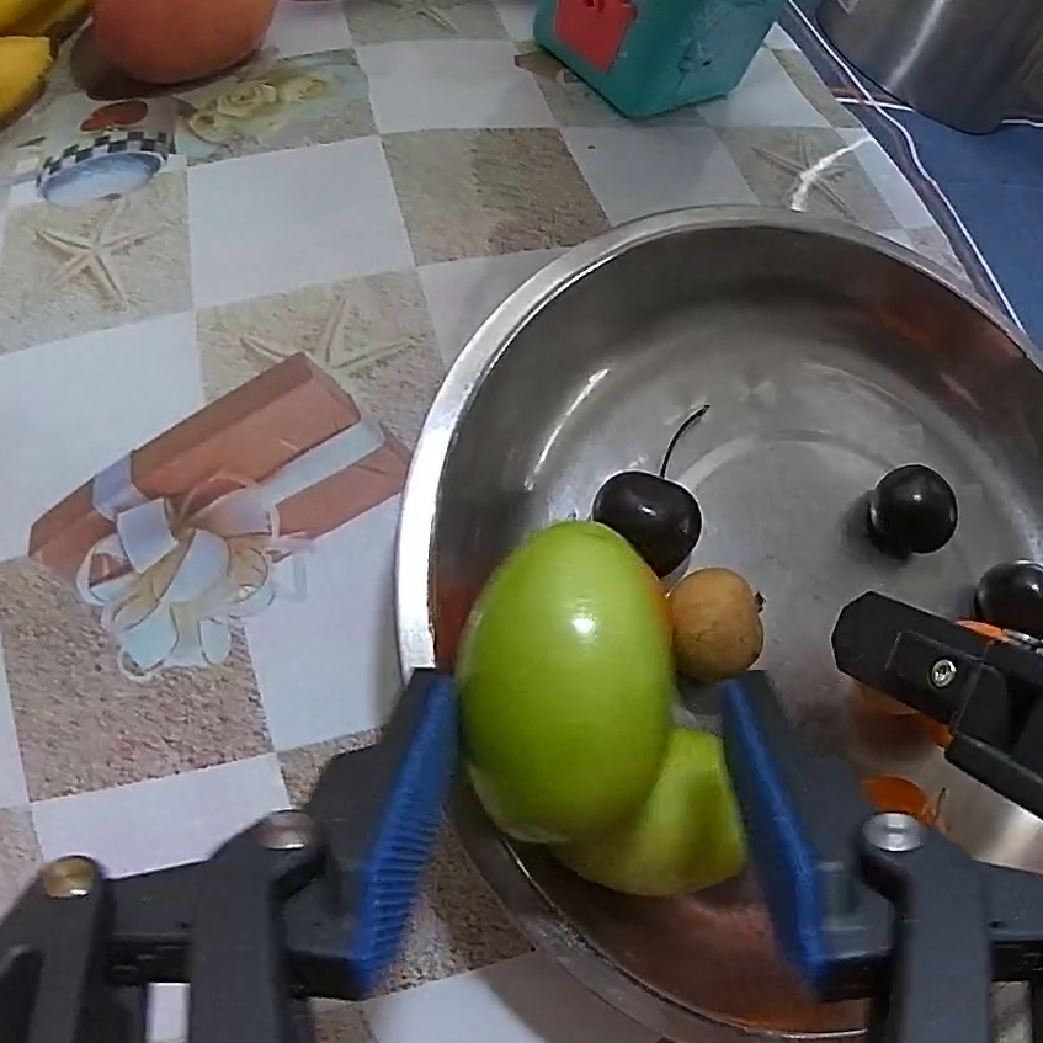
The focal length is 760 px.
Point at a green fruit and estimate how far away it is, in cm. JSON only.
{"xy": [564, 652], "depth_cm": 11.2}
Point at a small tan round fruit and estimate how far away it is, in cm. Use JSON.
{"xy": [714, 607], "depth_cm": 17.0}
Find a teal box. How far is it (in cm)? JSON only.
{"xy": [653, 28], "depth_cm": 22.8}
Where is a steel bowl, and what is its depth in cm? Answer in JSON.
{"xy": [837, 357], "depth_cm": 23.6}
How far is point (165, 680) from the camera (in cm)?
15.4
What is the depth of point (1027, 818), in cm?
18.5
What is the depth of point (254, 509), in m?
0.17
